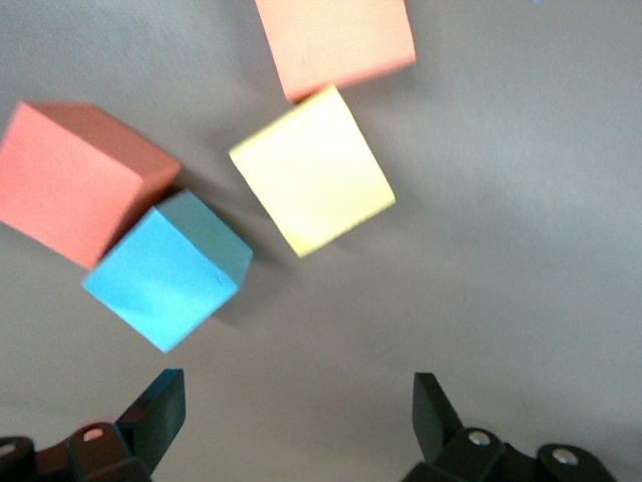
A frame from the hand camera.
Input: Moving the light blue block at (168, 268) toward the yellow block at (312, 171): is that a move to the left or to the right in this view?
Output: right
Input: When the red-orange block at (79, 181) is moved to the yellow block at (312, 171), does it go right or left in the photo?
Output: right
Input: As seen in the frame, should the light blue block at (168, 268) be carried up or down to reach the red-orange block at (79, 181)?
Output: up
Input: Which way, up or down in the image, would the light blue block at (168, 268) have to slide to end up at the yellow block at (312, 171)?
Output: up
